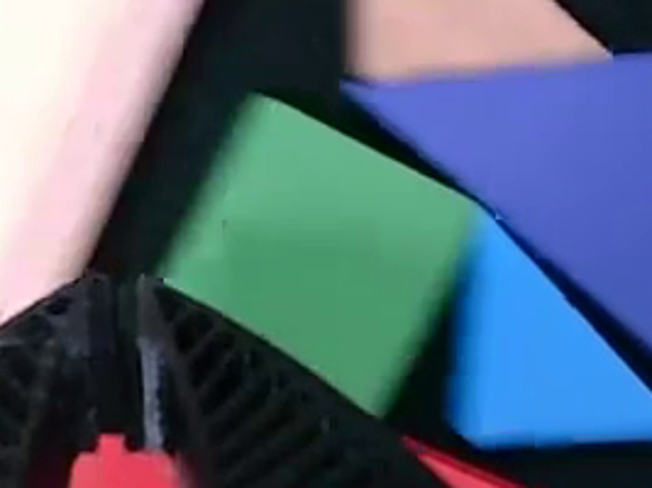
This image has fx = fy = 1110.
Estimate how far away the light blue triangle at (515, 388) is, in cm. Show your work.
Actual size: about 2.5 cm
Opposite edges: (464, 436), (588, 322)
Apparent size = sqrt((588 - 464)^2 + (436 - 322)^2) = 168 px
Depth = focal length * actual size / apparent size = 1110 * 2.5 / 168 = 16.5 cm
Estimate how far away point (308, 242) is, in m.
0.157
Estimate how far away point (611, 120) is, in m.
0.163
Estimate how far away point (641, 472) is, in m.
0.176
